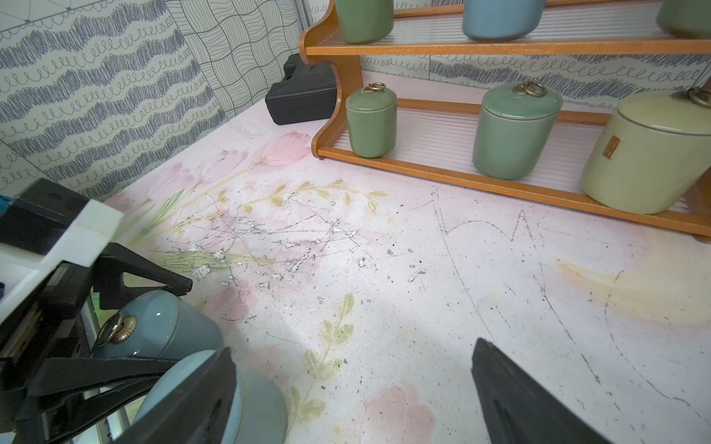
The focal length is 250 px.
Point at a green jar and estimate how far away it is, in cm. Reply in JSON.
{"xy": [366, 17], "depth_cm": 31.0}
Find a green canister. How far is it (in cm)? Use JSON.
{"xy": [519, 107], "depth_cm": 27.0}
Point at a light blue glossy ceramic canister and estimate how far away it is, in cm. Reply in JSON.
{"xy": [156, 327], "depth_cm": 21.2}
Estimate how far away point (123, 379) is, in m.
0.17
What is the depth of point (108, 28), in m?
0.46
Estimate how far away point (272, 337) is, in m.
0.27
